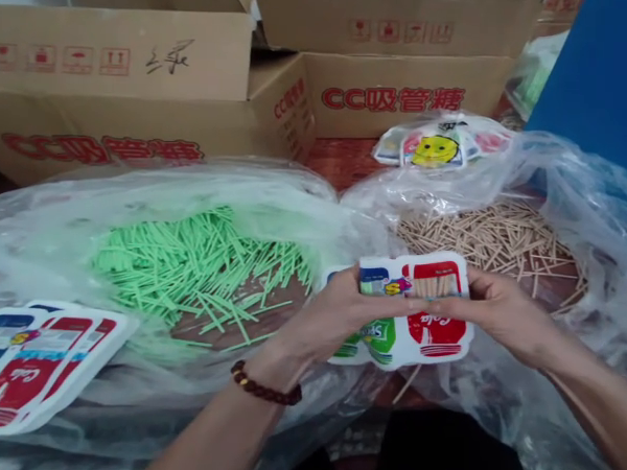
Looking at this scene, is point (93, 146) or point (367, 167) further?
point (367, 167)

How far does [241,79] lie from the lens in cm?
38.4

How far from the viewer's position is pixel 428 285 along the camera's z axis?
0.295 m

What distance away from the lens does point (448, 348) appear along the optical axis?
315mm

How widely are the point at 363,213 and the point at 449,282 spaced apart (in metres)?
0.178

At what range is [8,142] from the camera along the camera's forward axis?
558 mm

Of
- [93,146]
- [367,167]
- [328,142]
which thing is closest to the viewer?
[93,146]

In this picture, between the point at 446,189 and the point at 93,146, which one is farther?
the point at 93,146

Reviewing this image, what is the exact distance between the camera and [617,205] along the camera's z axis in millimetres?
364

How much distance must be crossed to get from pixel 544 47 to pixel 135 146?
76.5 cm

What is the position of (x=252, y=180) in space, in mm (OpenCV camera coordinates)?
(-81, -98, 454)

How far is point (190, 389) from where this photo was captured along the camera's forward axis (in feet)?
1.297

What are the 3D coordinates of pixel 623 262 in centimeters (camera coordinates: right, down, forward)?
(40.2, 5.4, 37.9)

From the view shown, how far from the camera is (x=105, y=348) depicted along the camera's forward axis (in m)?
0.441

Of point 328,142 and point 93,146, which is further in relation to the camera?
point 328,142

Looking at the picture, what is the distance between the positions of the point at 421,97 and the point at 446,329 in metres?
0.586

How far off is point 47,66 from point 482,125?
26.06 inches

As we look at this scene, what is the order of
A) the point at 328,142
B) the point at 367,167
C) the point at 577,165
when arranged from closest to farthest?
1. the point at 577,165
2. the point at 367,167
3. the point at 328,142

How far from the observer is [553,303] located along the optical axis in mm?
422

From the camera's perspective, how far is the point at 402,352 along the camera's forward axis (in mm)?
319

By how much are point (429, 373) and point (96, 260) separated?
0.458m

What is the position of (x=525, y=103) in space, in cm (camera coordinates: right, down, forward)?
(45.6, -37.3, 59.0)

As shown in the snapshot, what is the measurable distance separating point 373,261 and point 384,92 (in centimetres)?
52.8
